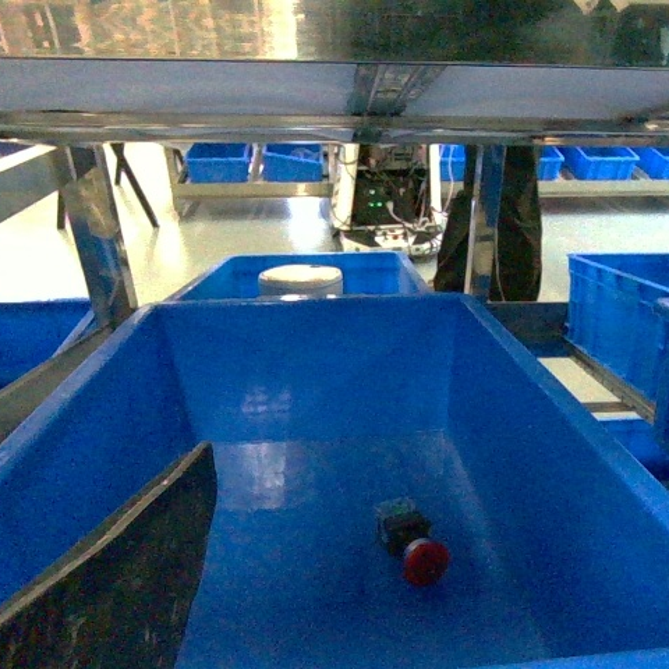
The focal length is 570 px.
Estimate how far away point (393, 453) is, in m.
0.626
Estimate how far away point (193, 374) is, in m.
0.614
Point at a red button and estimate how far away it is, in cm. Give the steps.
Pixel: (421, 562)
Edges: (426, 538), (426, 586)
Apparent size = 586 − 538 = 48 px
True size ≈ 3.7 cm
Distance from the camera = focal length × true size ÷ apparent size = 570 × 3.7 ÷ 48 = 43.9 cm
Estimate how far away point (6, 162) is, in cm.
72.4
